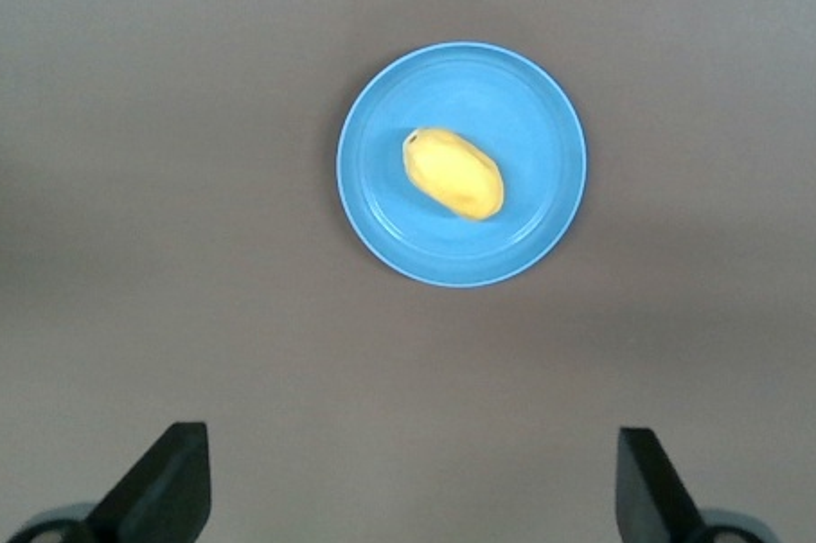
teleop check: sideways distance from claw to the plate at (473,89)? Relative to the jaws, the side-to-side position of the plate is 22 millimetres right.
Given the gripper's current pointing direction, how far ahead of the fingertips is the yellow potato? Moving straight along its axis, the tool tip reaches the level of the yellow potato after 358 millimetres.
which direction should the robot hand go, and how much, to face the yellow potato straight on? The sideways and vertical offset from the gripper's axis to the yellow potato is 1 millimetre right and 37 millimetres up.
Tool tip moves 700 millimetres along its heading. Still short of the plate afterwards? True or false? False
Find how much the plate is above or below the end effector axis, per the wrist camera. In the wrist camera image, the vertical offset of the plate from the gripper's pointing line is 94 millimetres up.
